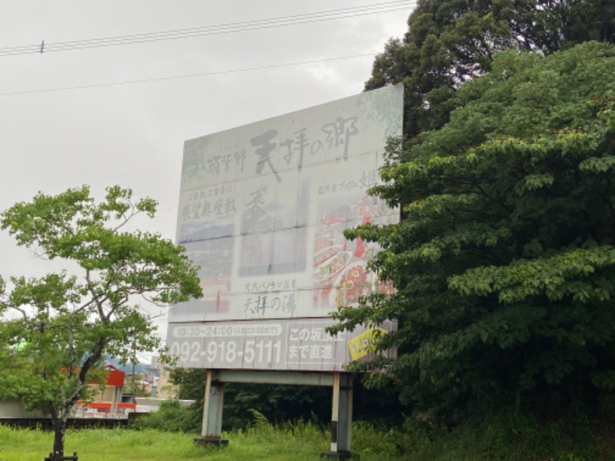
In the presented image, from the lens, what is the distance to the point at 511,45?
55.1 ft

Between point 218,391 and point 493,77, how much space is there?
10166 millimetres

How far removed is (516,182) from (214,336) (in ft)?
29.7

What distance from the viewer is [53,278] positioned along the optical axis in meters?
10.7

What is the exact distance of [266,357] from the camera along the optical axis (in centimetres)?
1492

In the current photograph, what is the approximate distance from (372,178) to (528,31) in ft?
25.6

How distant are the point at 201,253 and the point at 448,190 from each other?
27.4 feet

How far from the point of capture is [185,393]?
25.4m

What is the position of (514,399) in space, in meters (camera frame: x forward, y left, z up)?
(11.11, -3.66, -2.98)

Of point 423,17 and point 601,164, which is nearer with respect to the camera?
point 601,164

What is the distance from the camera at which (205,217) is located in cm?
1717

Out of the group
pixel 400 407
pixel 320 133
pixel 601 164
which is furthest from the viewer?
pixel 400 407

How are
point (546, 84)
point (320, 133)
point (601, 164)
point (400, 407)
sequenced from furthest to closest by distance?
point (400, 407)
point (320, 133)
point (546, 84)
point (601, 164)

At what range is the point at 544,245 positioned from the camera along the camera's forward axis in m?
10.1

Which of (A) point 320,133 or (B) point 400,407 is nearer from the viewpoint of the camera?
(A) point 320,133

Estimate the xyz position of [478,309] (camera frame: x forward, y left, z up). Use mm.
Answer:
(10320, -2805, -1292)

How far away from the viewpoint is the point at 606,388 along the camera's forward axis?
10508 mm

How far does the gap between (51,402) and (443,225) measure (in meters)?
7.21

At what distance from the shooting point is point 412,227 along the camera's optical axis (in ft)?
33.7

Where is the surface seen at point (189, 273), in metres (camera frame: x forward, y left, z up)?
(12.09, 2.27, -0.82)

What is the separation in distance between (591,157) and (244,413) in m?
15.3

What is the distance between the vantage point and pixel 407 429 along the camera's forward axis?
15.5 metres
